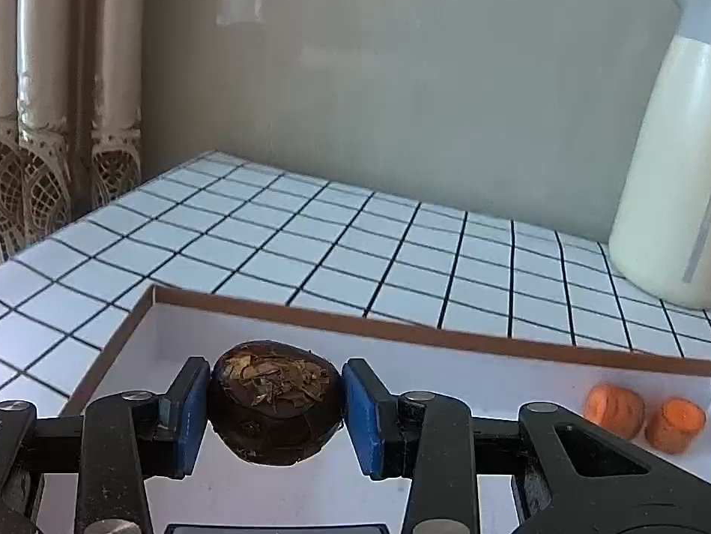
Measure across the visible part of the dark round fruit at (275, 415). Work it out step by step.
True size ≈ 3.0 cm
Opposite edges: (275, 342), (275, 465)
Size in the image = 465 − 342 = 123 px
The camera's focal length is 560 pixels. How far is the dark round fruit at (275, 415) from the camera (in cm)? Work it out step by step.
Distance from the camera = focal length × true size ÷ size in the image = 560 × 3.0 ÷ 123 = 13.7 cm
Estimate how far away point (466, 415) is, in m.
0.094
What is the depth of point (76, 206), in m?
0.613
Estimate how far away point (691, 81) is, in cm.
34.5
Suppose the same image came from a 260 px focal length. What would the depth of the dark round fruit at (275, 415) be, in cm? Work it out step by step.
Distance from the camera = focal length × true size ÷ size in the image = 260 × 3.0 ÷ 123 = 6.3 cm
